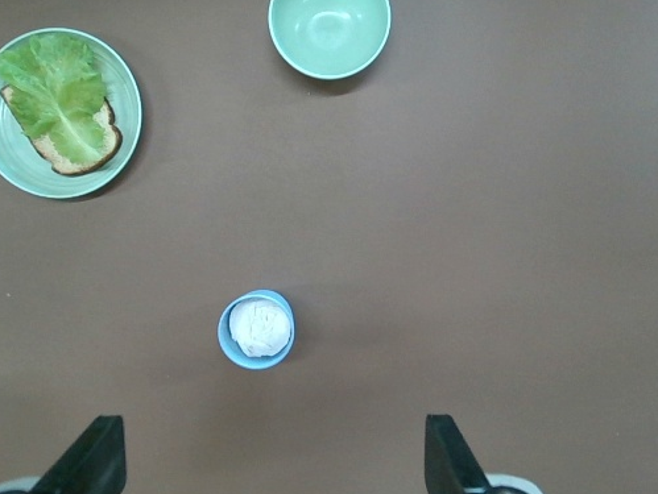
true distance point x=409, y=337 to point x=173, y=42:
45.9 centimeters
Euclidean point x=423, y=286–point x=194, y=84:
37.0 centimeters
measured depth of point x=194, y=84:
60.5 centimeters
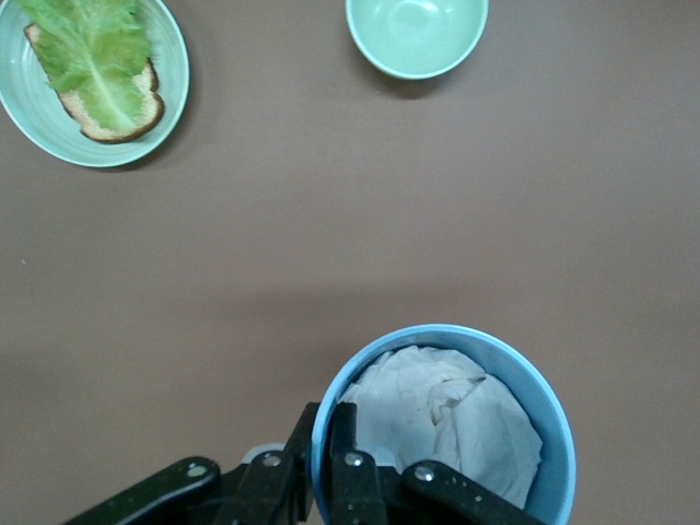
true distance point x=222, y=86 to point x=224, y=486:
44.2 centimeters
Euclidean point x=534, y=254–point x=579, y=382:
17.0 centimeters
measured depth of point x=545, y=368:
50.8 centimeters
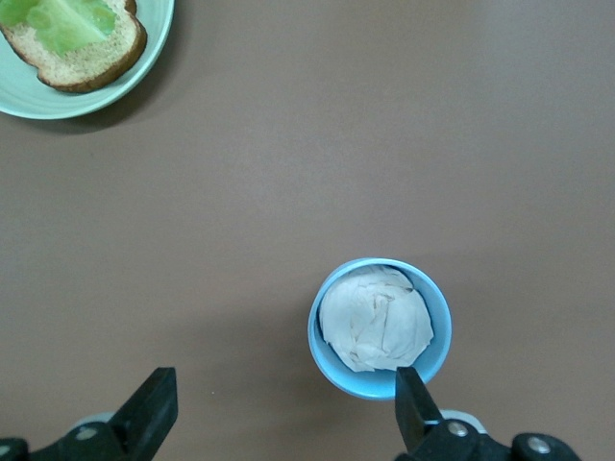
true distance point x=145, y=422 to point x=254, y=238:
19.1 centimeters
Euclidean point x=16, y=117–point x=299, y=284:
27.4 centimeters
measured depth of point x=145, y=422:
12.3 centimeters
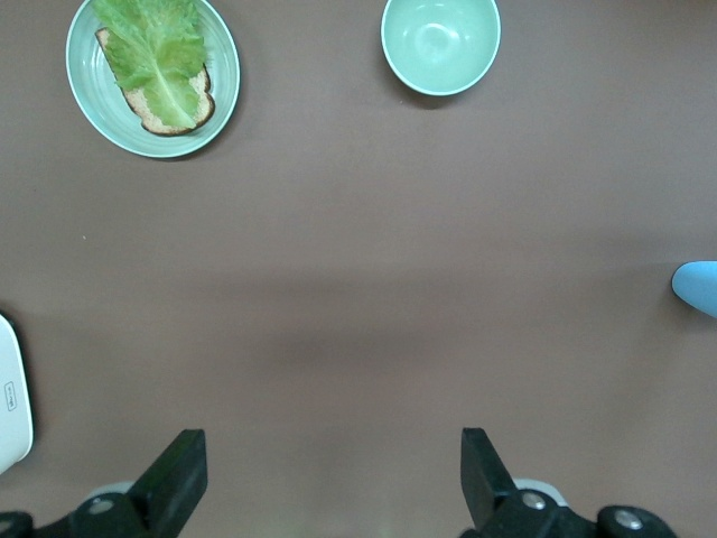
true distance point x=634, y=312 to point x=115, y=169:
72.7 centimeters
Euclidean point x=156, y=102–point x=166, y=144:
5.1 centimeters
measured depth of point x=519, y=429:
64.2 centimeters
